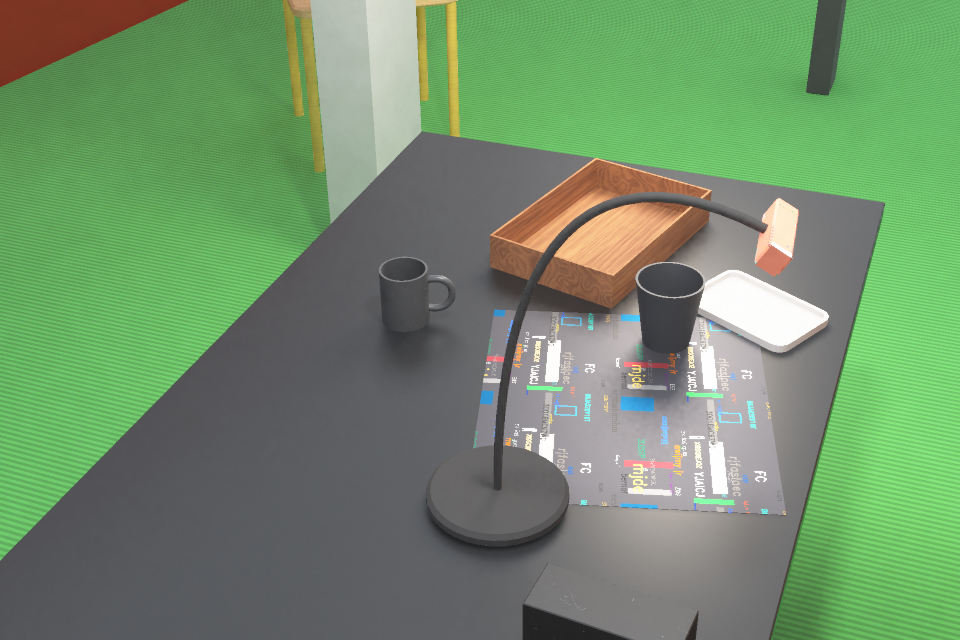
[request] Depth to the bin at 600,234, please. Answer in a sentence.
[reply] It's about 1.93 metres away.
[request] Depth to the mug at 409,293, please. Answer in a sentence.
[reply] It's about 1.70 metres away.
[request] Depth to the cup at 668,314, please. Answer in a sentence.
[reply] It's about 1.63 metres away.
[request] Depth to the tray at 760,311, please. Answer in a sentence.
[reply] It's about 1.75 metres away.
